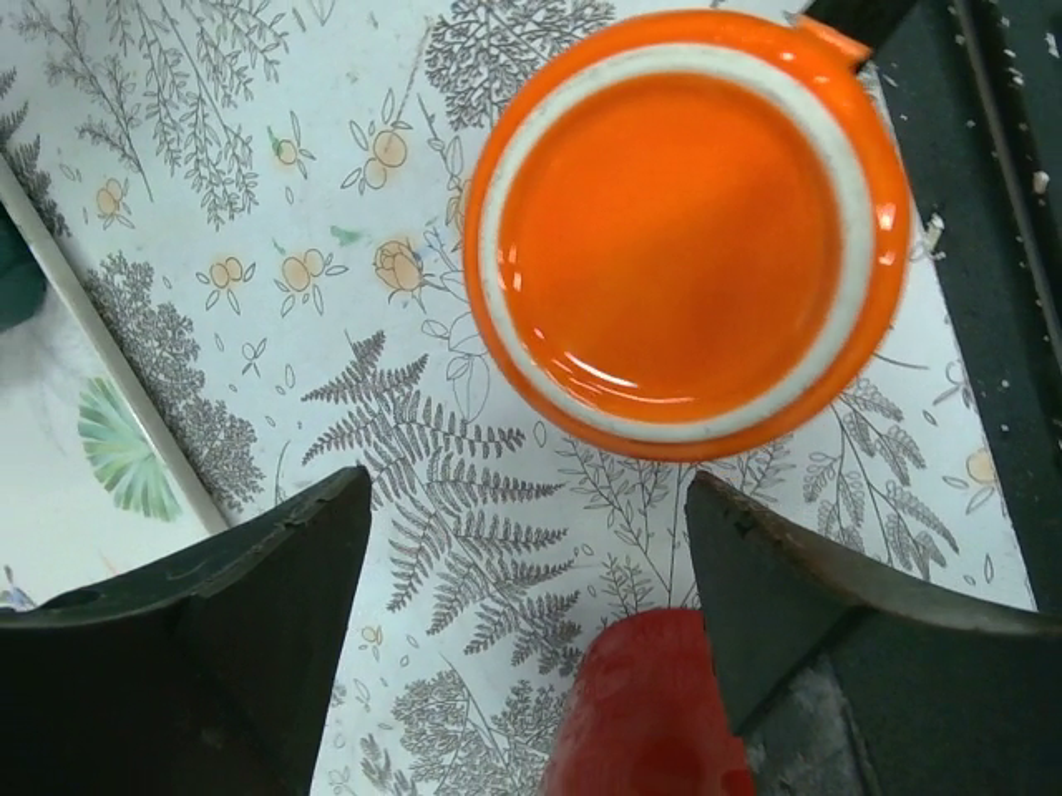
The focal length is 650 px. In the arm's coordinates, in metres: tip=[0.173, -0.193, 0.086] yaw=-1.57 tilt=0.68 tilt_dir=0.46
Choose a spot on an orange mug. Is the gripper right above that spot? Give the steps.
Orange mug: at (687, 228)
Going straight down, the gripper lands at: (604, 406)
Error right in the image ≈ 0.034 m
Error up in the image ≈ 0.059 m
Image right, in the arm's axes = (cos(yaw), sin(yaw)) = (cos(-1.57), sin(-1.57)) = (0.001, -1.000)
Image up, in the arm's axes = (-sin(yaw), cos(yaw)) = (1.000, 0.001)
Move = error right · image right + error up · image up = 0.034 · (0.001, -1.000) + 0.059 · (1.000, 0.001) = (0.059, -0.034) m
New position = tip + move = (0.173, -0.193) + (0.059, -0.034) = (0.232, -0.227) m
Length of the move = √(0.059² + (-0.034)²) = 0.068 m
Lined up (within 0.02 m)? 0.068 ≥ 0.02, so no
